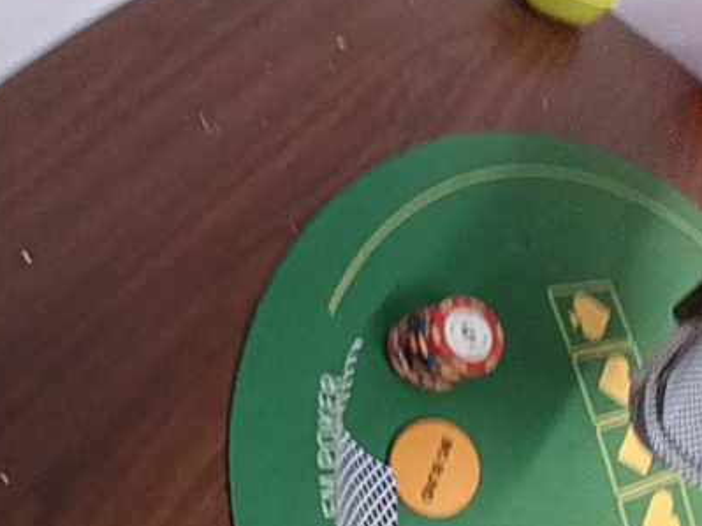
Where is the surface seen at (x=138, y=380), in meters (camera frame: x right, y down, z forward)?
(-0.106, 0.057, 0.277)

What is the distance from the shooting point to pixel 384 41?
456 millimetres

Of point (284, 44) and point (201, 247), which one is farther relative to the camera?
point (284, 44)

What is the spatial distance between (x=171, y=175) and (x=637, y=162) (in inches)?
14.61

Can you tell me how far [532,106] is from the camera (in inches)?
18.09

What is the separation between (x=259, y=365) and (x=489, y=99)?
0.934ft

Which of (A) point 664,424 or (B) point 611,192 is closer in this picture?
(A) point 664,424

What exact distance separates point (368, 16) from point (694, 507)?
0.440 m

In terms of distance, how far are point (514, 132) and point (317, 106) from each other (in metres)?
0.151

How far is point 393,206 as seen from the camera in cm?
36.6

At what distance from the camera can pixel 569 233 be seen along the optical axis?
0.393 m

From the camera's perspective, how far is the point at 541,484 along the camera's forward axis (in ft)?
0.967

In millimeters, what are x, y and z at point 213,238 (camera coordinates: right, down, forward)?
(-77, -15, 329)

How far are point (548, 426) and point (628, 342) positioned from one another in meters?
0.094

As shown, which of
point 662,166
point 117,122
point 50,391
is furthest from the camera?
point 662,166

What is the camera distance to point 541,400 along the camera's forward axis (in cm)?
32.1

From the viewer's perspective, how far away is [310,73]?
41.7 cm

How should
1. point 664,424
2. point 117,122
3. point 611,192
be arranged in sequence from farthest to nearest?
point 611,192 → point 117,122 → point 664,424

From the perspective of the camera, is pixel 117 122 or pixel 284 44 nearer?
pixel 117 122

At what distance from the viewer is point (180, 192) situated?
1.113 ft

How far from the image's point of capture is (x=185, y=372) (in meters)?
0.286

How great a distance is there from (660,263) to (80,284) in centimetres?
39.2

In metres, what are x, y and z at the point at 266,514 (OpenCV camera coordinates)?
(-0.039, 0.117, 0.257)
